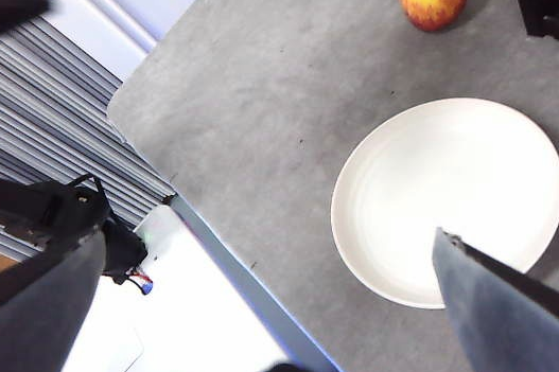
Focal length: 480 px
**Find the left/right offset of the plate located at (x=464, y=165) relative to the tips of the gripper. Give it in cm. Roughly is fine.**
right by 17 centimeters

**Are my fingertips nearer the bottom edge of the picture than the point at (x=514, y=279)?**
no

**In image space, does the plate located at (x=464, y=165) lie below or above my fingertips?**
above

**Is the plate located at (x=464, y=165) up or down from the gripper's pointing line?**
down

